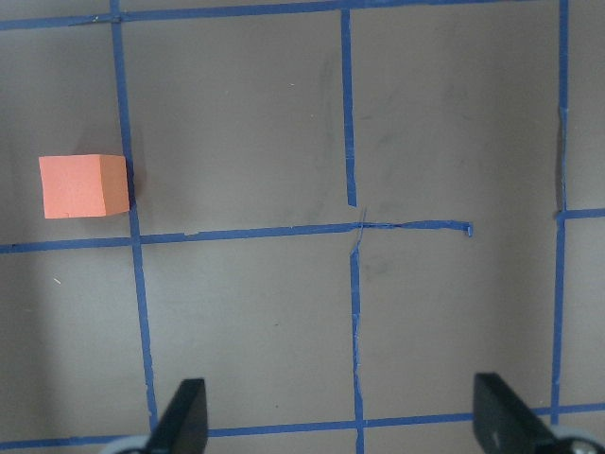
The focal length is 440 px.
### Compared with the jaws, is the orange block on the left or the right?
left

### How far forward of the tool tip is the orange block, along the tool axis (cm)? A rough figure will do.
27

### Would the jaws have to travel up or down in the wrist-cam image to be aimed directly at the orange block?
up

